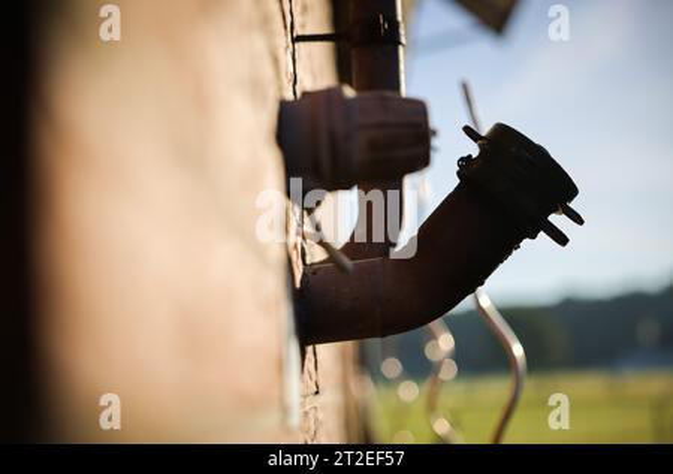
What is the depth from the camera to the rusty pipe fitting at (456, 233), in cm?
220.9
